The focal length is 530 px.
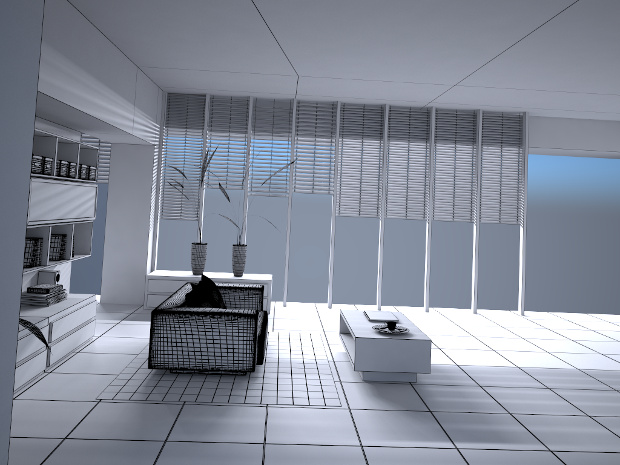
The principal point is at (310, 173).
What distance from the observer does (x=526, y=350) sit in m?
5.89

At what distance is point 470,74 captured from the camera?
6.10 meters

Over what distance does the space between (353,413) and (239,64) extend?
3.92 meters

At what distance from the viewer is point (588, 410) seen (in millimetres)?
4132

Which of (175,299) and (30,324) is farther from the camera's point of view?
(175,299)

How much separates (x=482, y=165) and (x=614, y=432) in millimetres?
4853

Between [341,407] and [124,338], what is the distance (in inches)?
108

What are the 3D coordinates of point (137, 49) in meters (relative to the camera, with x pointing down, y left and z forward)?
(-1.32, 1.85, 5.70)

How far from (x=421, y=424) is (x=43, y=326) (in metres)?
3.04

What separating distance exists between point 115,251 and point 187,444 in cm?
464

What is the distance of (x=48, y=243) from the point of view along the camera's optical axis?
499 cm

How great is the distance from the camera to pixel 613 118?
8.36 metres

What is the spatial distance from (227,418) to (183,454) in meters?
0.57

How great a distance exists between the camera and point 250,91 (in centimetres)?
760

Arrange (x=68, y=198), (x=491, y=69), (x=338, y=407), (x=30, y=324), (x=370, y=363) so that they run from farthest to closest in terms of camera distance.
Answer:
(x=491, y=69) > (x=68, y=198) > (x=370, y=363) > (x=338, y=407) > (x=30, y=324)

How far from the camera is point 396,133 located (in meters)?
8.09

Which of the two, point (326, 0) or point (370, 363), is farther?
point (370, 363)

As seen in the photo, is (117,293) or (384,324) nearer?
(384,324)

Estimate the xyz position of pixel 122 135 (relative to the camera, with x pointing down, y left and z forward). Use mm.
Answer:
(-457, 2299, 6546)

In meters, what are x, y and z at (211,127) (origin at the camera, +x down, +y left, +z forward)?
(-0.68, 1.48, 7.95)

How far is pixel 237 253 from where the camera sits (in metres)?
7.36

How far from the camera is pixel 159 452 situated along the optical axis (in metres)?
3.11

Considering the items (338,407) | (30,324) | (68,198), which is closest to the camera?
(30,324)
